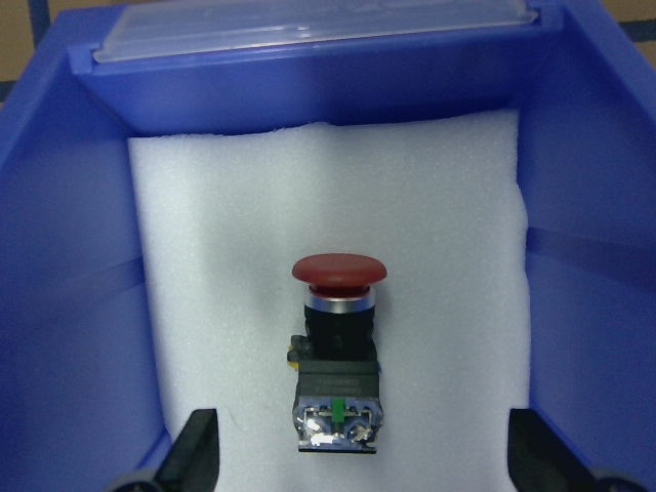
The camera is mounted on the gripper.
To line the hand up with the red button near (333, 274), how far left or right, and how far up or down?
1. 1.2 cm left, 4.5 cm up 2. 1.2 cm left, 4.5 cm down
1

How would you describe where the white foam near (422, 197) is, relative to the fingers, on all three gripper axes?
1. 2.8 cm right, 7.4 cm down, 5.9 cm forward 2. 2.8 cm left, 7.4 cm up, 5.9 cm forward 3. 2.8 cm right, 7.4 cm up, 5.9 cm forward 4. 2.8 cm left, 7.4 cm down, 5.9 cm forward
3

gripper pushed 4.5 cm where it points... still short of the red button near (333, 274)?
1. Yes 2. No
2

